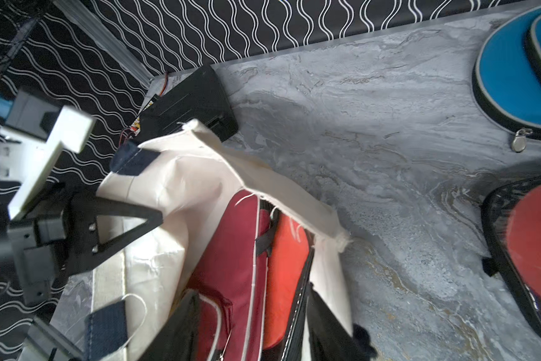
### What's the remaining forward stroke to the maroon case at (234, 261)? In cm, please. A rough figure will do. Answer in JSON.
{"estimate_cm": 15}

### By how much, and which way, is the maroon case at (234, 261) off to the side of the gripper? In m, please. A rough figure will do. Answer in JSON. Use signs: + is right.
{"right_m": -0.03}

